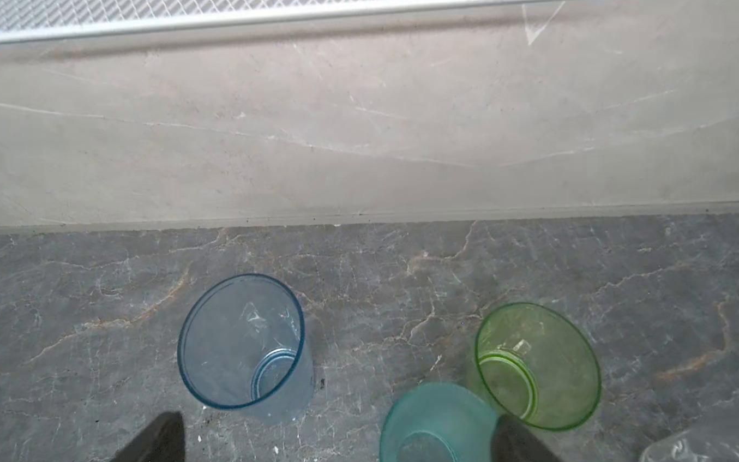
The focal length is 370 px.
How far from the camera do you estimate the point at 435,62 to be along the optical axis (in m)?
0.312

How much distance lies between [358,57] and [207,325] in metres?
0.231

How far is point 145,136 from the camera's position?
0.358 m

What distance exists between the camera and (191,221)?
449 millimetres

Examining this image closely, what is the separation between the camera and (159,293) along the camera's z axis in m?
0.399

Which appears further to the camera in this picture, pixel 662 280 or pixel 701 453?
pixel 662 280

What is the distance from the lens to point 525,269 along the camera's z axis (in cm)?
41.5

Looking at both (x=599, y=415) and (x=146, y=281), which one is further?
(x=146, y=281)

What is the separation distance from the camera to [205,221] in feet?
1.473

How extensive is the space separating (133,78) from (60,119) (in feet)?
0.346

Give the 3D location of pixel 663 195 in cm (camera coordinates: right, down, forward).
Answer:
(34.2, -4.1, 46.3)

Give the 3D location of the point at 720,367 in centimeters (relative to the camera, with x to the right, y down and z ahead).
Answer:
(31.3, 11.4, 36.5)

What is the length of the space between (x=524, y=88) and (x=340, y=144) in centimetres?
17.7

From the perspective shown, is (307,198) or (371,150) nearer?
(371,150)

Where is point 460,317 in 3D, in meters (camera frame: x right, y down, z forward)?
(0.090, 0.082, 0.387)

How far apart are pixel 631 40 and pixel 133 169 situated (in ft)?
1.612

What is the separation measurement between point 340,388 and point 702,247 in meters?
0.409

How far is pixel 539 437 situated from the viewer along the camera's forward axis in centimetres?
33.2

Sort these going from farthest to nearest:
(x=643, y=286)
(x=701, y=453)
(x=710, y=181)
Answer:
1. (x=710, y=181)
2. (x=643, y=286)
3. (x=701, y=453)

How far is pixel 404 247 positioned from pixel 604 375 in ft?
0.706

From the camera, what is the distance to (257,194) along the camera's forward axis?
1.429 feet

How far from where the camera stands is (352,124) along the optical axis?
358 millimetres

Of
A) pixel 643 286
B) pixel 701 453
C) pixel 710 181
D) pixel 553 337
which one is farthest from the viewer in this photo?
pixel 710 181
